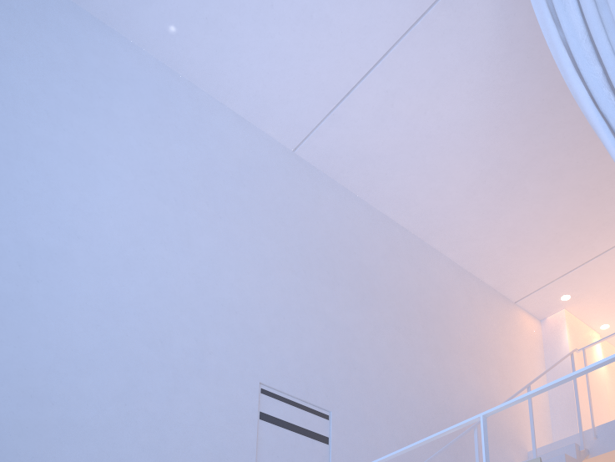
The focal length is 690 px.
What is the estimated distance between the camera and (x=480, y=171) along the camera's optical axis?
370 centimetres

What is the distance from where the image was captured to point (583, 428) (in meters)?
3.95

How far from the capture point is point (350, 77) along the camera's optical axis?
11.0 feet

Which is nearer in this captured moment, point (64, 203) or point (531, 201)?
point (64, 203)

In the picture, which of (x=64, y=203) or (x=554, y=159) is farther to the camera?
(x=554, y=159)

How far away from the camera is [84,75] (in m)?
3.02

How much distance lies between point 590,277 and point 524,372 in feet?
2.13

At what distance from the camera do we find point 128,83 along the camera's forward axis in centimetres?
315

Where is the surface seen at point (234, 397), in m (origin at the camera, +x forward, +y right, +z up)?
(2.63, -0.29, -0.59)

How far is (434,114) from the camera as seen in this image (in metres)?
3.48

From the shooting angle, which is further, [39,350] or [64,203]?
[64,203]

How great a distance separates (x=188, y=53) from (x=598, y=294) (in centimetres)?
267

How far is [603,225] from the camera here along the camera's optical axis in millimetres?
3936

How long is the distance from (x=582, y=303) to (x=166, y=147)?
271 centimetres

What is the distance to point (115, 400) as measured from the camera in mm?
2300

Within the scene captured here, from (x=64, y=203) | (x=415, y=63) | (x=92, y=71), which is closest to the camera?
(x=64, y=203)

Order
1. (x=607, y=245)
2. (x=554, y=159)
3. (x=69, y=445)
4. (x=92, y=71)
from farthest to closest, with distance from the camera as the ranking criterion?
(x=607, y=245) → (x=554, y=159) → (x=92, y=71) → (x=69, y=445)

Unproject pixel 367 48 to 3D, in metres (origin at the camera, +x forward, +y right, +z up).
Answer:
(3.27, 0.24, 0.66)

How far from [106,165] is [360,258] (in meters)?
1.28

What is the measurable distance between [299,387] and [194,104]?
1.26m

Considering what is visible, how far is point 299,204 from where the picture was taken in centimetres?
349

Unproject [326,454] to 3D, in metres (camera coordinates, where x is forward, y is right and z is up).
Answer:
(2.78, 0.08, -0.87)

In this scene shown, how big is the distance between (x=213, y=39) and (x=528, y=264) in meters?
2.05
